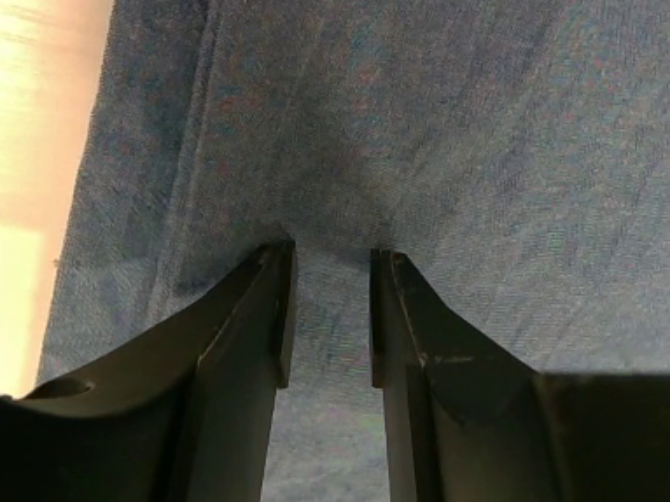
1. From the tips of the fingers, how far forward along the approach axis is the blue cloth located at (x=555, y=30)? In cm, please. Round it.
2 cm
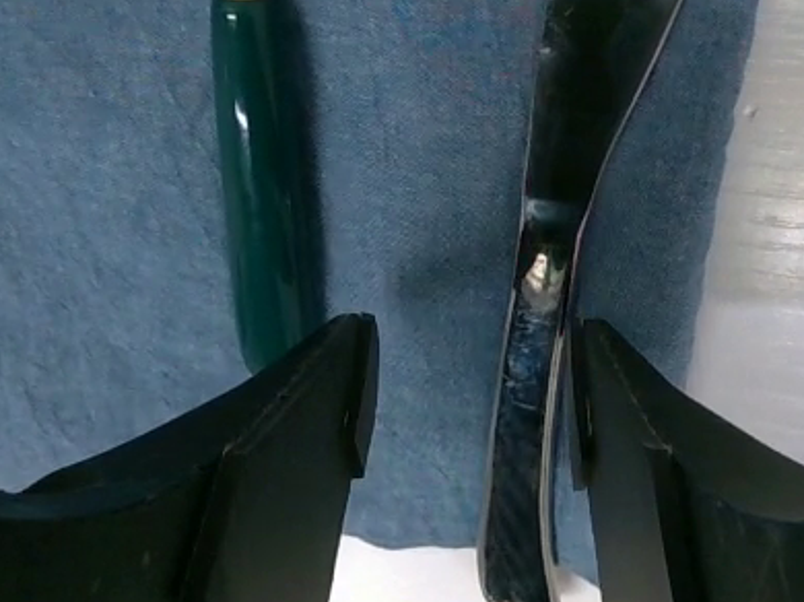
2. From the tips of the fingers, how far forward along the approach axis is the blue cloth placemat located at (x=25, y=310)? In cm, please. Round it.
2 cm
